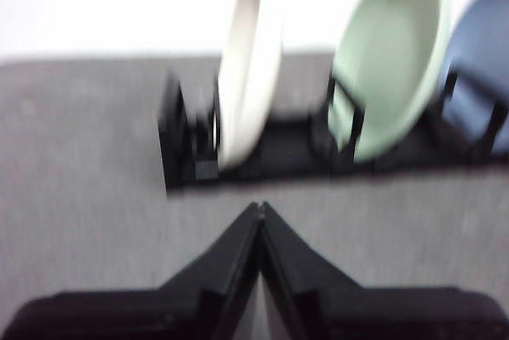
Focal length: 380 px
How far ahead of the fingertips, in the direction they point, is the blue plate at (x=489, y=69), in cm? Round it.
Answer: Estimated 35 cm.
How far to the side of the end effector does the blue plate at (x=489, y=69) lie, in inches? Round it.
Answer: It comes to 11 in to the right.
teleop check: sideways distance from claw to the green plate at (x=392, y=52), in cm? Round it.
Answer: Looks like 14 cm to the right.
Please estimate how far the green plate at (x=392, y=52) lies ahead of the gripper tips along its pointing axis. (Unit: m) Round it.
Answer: About 0.30 m.
